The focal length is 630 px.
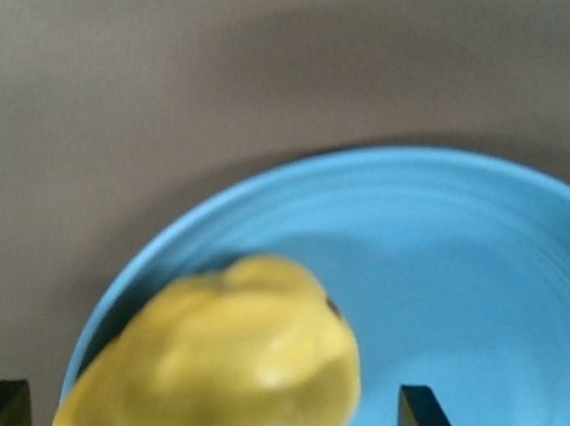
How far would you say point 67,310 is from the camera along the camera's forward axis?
208 millimetres

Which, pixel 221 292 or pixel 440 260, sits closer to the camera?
pixel 221 292

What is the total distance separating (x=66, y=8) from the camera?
0.178 m

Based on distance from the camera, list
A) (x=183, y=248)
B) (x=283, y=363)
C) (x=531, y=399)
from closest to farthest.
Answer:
1. (x=283, y=363)
2. (x=183, y=248)
3. (x=531, y=399)

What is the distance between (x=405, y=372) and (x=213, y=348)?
78mm

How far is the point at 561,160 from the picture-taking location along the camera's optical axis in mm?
196

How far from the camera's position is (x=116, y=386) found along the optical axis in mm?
168

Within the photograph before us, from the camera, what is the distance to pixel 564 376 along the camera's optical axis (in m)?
0.213

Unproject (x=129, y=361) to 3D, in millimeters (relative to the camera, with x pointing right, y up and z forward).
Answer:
(-41, -39, 170)

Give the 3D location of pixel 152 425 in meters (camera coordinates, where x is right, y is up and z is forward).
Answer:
(-0.034, -0.053, 0.162)

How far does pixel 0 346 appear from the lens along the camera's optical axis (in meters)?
0.211

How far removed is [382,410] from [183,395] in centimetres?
8.1

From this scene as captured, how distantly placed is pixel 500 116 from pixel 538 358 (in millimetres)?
80

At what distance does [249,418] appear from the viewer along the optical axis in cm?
16.3

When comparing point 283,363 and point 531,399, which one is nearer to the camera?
point 283,363

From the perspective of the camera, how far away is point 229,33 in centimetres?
18.1

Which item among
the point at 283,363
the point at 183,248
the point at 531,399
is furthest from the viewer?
the point at 531,399

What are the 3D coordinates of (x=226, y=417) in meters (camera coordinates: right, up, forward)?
(-0.015, -0.051, 0.162)

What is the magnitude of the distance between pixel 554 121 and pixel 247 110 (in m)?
0.093

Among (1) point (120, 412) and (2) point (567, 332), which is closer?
(1) point (120, 412)

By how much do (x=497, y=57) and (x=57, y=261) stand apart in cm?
15.0

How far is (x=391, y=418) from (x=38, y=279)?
0.410 ft

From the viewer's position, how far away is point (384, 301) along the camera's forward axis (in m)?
0.204
